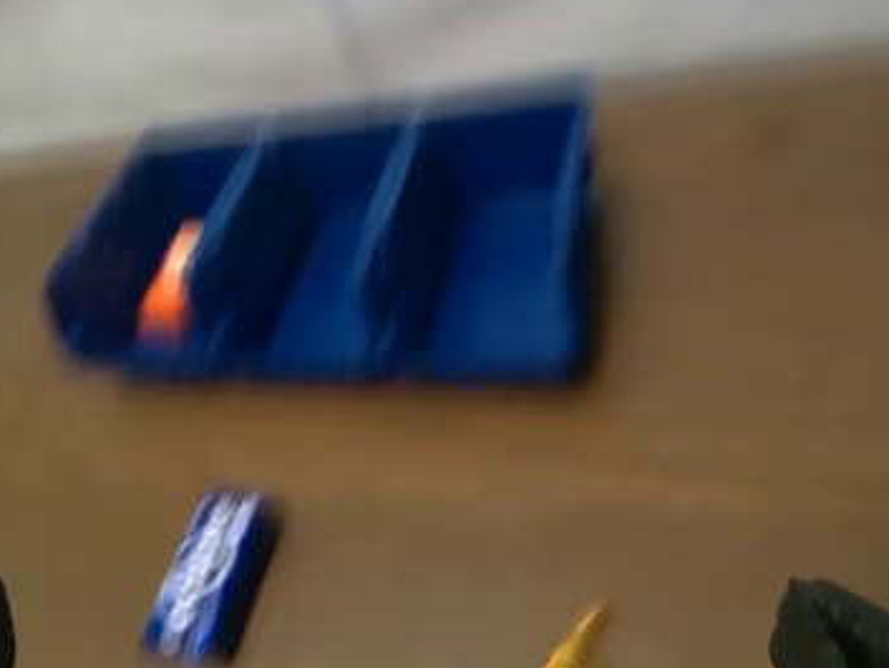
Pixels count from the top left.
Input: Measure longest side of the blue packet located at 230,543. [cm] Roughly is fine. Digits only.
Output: 8
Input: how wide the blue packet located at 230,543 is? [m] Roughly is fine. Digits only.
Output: 0.04
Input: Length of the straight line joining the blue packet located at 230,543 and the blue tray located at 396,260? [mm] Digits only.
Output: 154
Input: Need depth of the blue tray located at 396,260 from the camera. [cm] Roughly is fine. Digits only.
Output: 41
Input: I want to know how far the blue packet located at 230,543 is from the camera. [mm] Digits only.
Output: 369
